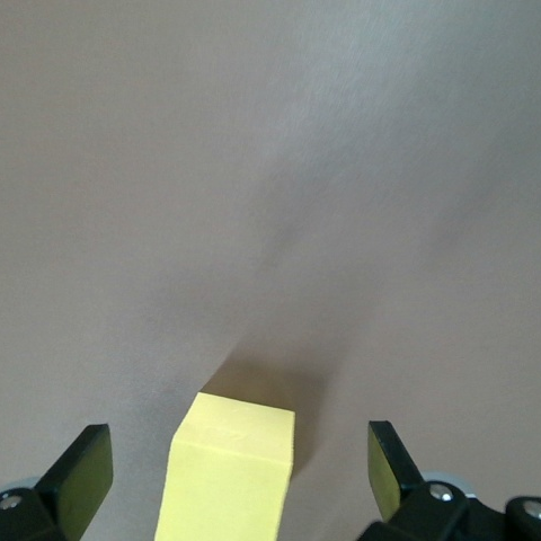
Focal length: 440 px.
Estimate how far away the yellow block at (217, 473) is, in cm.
22.9
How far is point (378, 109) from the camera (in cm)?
24.5
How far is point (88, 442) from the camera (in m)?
0.134
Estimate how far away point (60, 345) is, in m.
0.278
